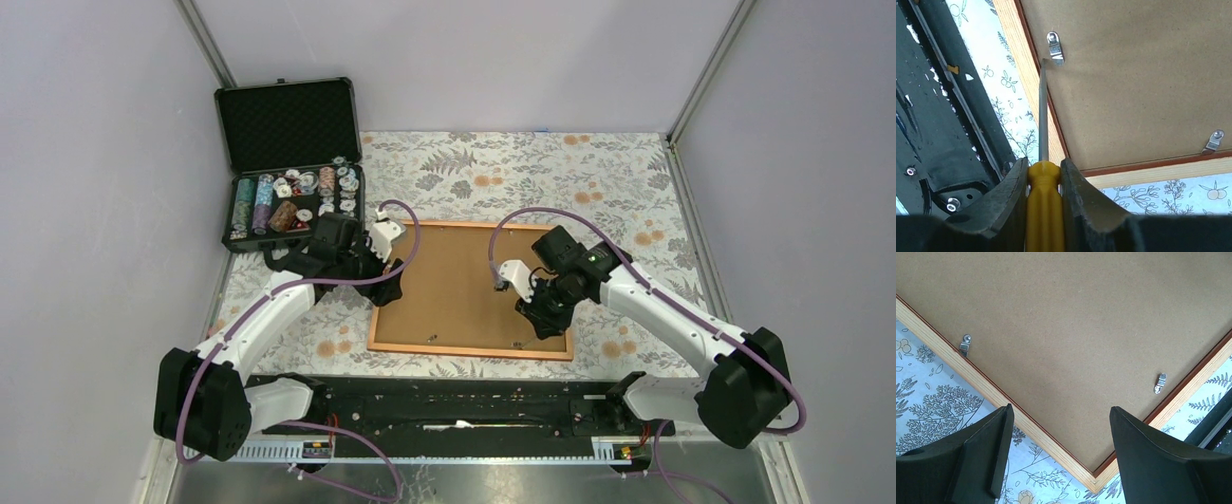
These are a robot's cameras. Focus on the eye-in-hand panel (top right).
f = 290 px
3D distance between the small metal clip at pixel (x=1054, y=47) and point (x=1058, y=143) (millimeters): 73
3D distance between point (x=1192, y=37) and point (x=1085, y=112) (millimeters): 86
3D distance between point (x=985, y=157) and point (x=950, y=93) (millimeters): 69
3D distance between point (x=1067, y=73) and point (x=901, y=25) (millimeters): 136
the small metal clip at pixel (x=1054, y=47) distance to camera (millimeters): 202
measured depth of point (x=1085, y=112) (millimeters): 223
point (x=1058, y=143) depth (from camera) (millimeters): 228
